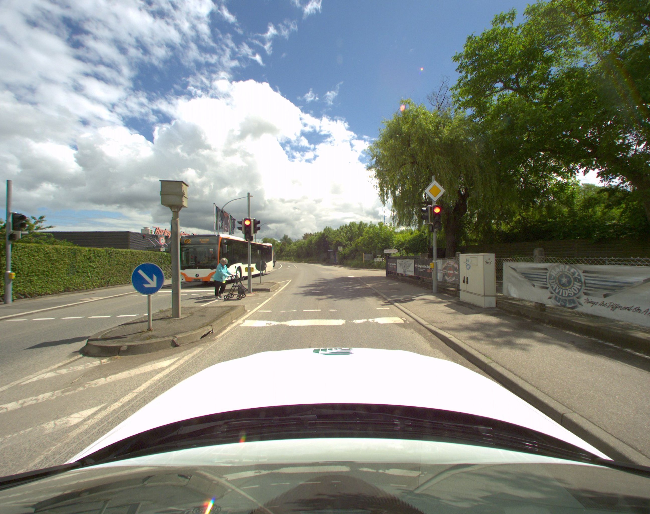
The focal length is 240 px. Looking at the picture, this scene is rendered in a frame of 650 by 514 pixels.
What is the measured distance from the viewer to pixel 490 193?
12.5 metres

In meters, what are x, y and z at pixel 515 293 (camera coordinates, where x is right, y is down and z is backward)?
(4.25, 0.85, -5.56)

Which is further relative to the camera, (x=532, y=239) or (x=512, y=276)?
(x=532, y=239)

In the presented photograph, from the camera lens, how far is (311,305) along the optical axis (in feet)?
25.0

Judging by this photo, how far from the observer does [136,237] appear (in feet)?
85.1

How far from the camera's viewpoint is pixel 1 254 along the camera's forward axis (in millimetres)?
8367

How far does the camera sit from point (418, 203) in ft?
56.8

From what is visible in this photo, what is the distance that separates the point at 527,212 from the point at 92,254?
28177 mm

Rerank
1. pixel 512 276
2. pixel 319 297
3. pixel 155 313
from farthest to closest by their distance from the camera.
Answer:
pixel 319 297 → pixel 155 313 → pixel 512 276

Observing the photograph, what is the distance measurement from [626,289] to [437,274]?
5.92 meters

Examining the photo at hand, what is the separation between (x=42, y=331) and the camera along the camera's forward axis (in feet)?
17.6

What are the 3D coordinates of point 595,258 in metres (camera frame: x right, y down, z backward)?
(13.69, 0.17, -12.53)

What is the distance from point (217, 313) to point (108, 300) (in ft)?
22.8

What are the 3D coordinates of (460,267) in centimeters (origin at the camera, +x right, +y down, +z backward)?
(387, 35, -718)

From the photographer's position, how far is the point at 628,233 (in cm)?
1100

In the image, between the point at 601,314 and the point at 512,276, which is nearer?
the point at 601,314

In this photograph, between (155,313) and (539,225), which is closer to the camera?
(155,313)

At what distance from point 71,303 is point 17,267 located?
2.39 meters

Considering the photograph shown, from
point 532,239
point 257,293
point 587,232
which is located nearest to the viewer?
point 257,293

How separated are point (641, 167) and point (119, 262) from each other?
24826mm

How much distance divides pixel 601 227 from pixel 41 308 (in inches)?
920

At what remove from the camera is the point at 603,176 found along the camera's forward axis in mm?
12151

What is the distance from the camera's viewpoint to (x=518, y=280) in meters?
5.49
